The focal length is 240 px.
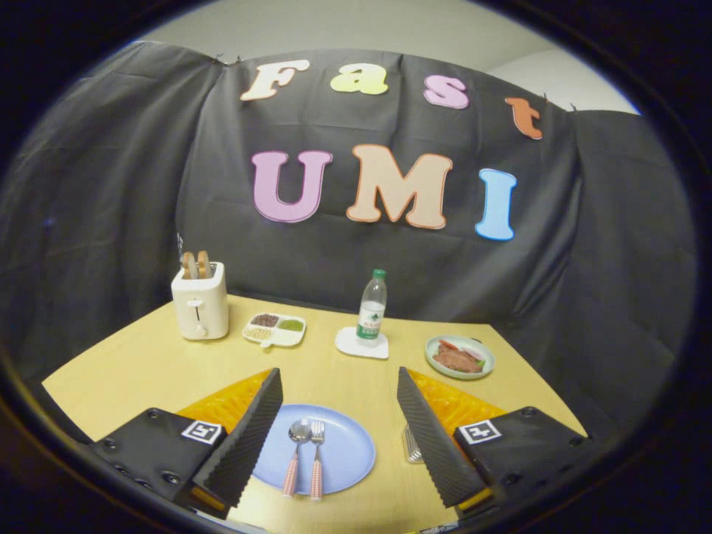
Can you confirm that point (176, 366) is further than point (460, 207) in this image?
No

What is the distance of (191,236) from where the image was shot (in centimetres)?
84.5

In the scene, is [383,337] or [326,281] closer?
[383,337]

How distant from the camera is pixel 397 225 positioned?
0.811m

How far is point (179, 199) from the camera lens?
81.3 centimetres

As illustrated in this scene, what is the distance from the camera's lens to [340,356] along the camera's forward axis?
0.533m

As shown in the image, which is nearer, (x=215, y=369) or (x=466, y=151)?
(x=215, y=369)

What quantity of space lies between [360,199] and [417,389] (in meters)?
0.770

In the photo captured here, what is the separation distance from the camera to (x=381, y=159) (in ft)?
2.524

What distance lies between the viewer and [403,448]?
27.2 cm

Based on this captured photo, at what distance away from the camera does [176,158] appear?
710 millimetres

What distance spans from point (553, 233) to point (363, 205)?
30.56 inches

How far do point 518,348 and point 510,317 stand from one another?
17.9 centimetres

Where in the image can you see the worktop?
(143, 363)

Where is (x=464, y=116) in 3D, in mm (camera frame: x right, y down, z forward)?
(435, -691, 710)

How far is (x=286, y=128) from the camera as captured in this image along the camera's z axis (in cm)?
75.3

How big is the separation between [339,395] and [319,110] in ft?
3.364

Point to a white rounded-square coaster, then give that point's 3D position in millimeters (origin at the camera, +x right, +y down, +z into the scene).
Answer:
(362, 346), at (17, 229, 579)

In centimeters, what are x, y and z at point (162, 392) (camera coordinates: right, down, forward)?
(-35.8, 26.3, 27.8)
